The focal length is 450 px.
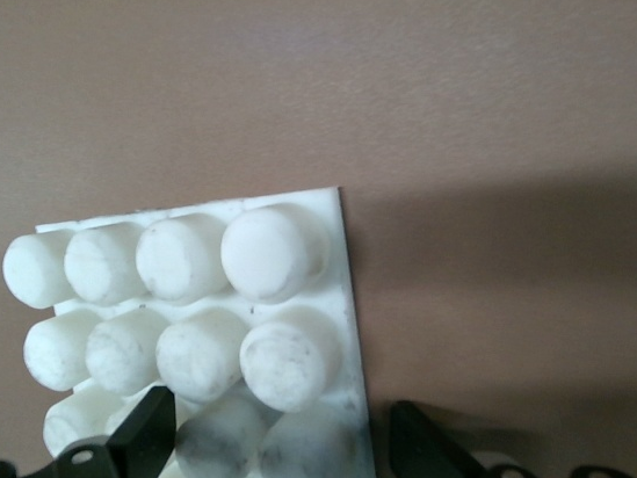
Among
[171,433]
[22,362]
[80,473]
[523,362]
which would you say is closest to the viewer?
[80,473]

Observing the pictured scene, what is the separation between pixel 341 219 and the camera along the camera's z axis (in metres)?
0.139

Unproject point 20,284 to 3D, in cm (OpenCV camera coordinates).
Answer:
(-10.6, 1.6, 15.9)

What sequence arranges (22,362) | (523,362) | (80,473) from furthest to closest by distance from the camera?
(22,362) → (523,362) → (80,473)

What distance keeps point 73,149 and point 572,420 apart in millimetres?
196

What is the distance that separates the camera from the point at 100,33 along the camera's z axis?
0.535 ft

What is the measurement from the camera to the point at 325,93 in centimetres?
13.4

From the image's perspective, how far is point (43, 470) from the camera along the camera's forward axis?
0.111 metres

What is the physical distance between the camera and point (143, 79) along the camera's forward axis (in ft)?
0.521

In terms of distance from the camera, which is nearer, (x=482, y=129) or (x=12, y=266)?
(x=482, y=129)

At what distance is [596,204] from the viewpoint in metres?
0.112

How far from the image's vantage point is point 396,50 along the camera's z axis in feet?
0.406

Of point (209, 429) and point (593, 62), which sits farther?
point (209, 429)

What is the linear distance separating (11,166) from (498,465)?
0.214 meters

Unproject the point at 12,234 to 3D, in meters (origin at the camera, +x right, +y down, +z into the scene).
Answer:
(-0.138, -0.002, 0.201)

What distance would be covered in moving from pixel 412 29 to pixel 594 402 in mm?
113

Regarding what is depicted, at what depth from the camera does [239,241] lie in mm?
127

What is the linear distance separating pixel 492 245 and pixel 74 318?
0.152 meters

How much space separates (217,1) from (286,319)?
10.3cm

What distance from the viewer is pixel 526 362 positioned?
12.5cm

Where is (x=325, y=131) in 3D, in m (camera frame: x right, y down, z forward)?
(0.002, -0.032, 0.136)

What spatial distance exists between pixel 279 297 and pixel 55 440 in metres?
0.109

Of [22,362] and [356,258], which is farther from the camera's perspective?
[22,362]
